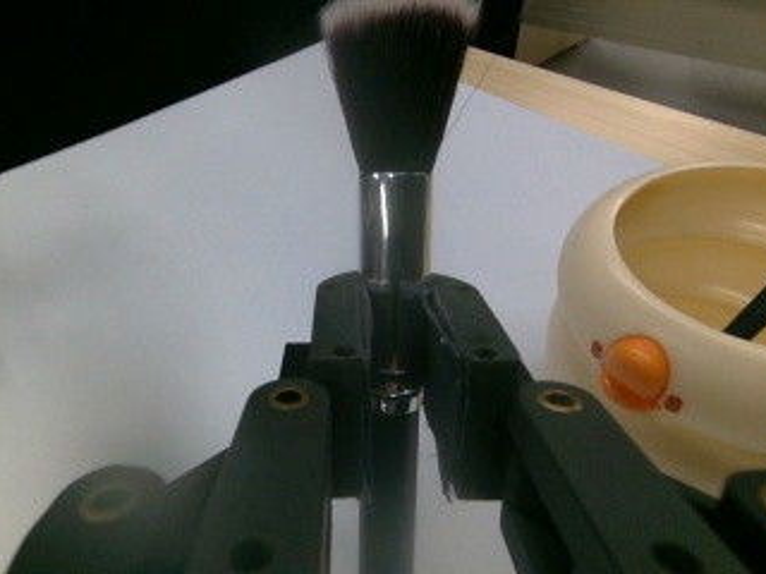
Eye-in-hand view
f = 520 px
Prompt: What would you say the width of the silver ferrule seen at (393, 190) is?
Response: approximately 1.0 centimetres

